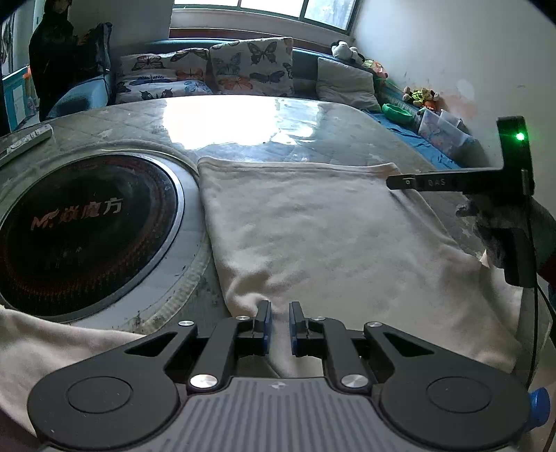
Query: Is point (248,312) more in the foreground than point (476,105)? (Y/N)
Result: Y.
Query: What depth would a depth sensor at the camera report for the black round cooktop located at (76,226), in inches?
Result: It's 6.7 inches away.
Query: Are the camera and point (424,289) separated by more than 6 inches? (Y/N)
Result: Y.
